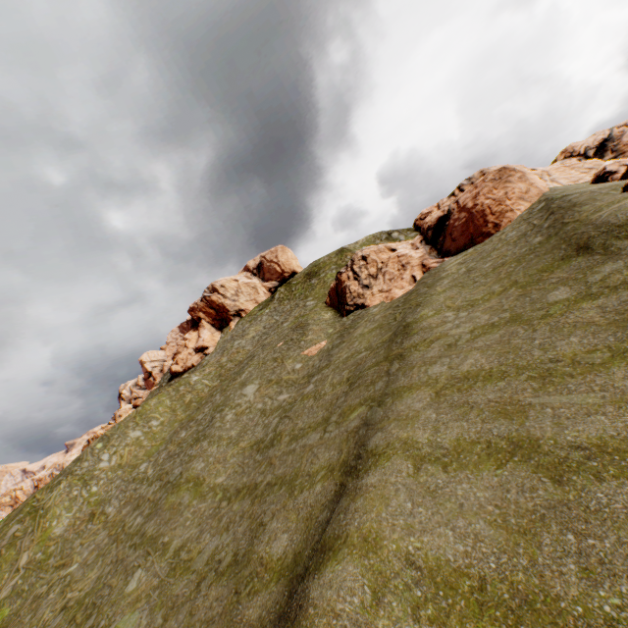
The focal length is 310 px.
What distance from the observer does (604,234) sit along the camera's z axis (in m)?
12.7

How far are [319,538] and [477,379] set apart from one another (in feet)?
22.8

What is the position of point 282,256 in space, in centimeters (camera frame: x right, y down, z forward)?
(-693, -1248, 6825)

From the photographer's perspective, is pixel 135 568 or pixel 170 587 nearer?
pixel 170 587

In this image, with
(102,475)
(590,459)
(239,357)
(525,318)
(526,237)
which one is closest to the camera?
(590,459)

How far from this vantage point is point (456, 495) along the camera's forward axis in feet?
23.9

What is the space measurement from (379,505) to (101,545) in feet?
72.0

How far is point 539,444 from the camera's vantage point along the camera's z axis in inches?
287

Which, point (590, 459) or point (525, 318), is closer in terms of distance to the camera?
point (590, 459)

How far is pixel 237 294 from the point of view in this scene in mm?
67188

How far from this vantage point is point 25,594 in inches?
762

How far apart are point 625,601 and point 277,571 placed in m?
8.00

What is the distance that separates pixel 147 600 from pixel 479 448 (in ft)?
47.4

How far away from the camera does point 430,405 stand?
1057 cm

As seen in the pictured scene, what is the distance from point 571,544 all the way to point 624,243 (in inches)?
454

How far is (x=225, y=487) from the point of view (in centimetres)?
1723

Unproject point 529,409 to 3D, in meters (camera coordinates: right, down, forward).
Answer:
(5.71, 2.54, 8.33)

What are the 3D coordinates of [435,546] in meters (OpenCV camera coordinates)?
(2.49, 4.78, 6.46)

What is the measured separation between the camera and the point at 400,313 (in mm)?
22078

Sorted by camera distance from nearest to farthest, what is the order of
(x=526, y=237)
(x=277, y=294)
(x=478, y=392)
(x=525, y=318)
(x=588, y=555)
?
1. (x=588, y=555)
2. (x=478, y=392)
3. (x=525, y=318)
4. (x=526, y=237)
5. (x=277, y=294)

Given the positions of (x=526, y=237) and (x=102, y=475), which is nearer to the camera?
(x=526, y=237)

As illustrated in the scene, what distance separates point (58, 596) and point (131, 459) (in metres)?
11.8

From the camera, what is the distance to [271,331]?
4597cm
